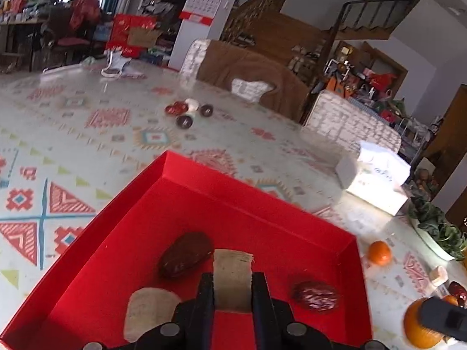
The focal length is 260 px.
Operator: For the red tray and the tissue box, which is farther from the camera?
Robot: The tissue box.
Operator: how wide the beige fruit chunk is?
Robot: About 1.7 centimeters.
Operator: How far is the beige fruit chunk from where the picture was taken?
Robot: About 10.6 centimeters.
